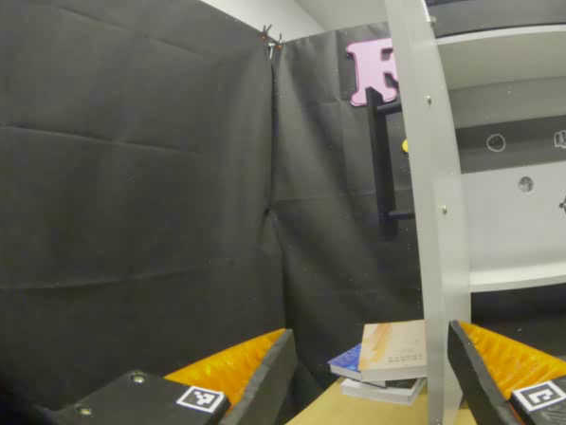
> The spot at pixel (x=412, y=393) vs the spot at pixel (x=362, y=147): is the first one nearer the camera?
yes
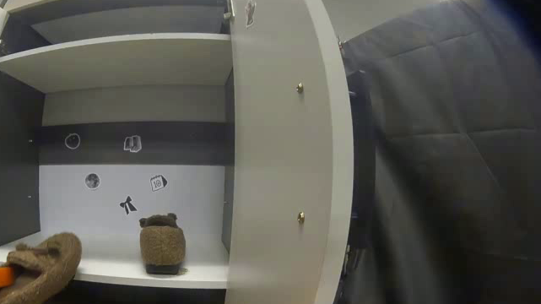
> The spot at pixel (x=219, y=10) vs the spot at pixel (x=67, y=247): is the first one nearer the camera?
no
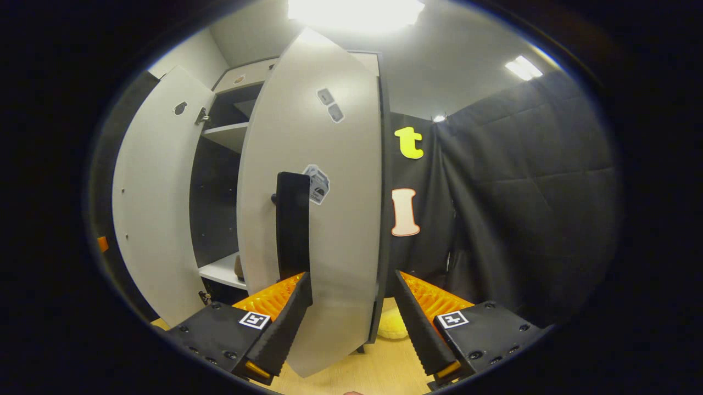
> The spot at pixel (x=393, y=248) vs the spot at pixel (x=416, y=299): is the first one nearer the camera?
no
